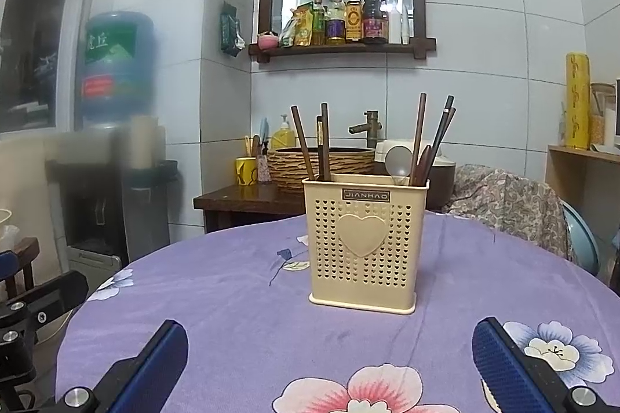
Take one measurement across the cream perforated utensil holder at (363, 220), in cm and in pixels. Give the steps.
True span ~ 12.9 cm
Opposite edges: (308, 236), (419, 247)
Span in pixels = sqrt((419 - 308)**2 + (247 - 236)**2) = 112 px
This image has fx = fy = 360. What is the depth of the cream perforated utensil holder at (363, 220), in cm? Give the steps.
Distance from the camera = focal length * true span / span in pixels = 360 * 12.9 / 112 = 41.5 cm
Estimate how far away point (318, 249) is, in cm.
42.2
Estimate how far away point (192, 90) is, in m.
1.109
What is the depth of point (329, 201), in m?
0.399
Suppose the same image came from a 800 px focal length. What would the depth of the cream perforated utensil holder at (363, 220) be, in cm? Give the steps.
Distance from the camera = focal length * true span / span in pixels = 800 * 12.9 / 112 = 92.1 cm
